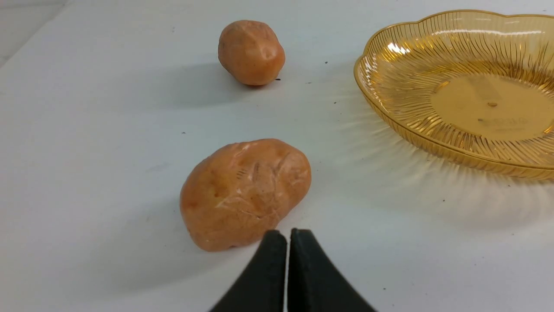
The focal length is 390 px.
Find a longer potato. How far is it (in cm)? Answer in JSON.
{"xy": [244, 193], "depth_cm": 22.9}
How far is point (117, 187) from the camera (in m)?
0.323
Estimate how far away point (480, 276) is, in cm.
24.1
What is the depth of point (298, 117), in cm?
37.7
